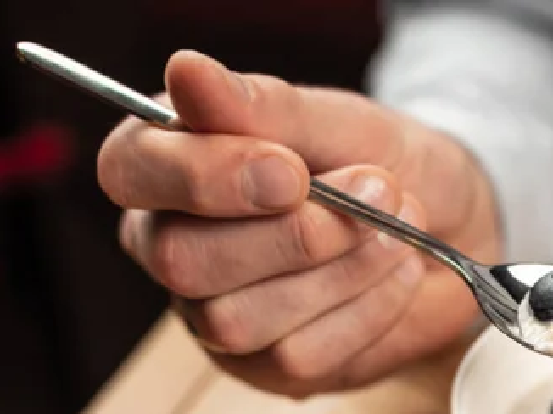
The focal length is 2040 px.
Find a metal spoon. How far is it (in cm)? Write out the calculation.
Pixel: (475, 277)
Opposite edges: (22, 43), (547, 353)
Size in the image = sqrt((547 - 22)**2 + (353 - 43)**2) = 610 px
Real size ~ 16.7 cm
Depth = focal length * real size / size in the image = 2040 * 16.7 / 610 = 55.8 cm
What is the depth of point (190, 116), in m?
0.543
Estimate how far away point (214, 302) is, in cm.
58.3
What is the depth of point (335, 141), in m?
0.589
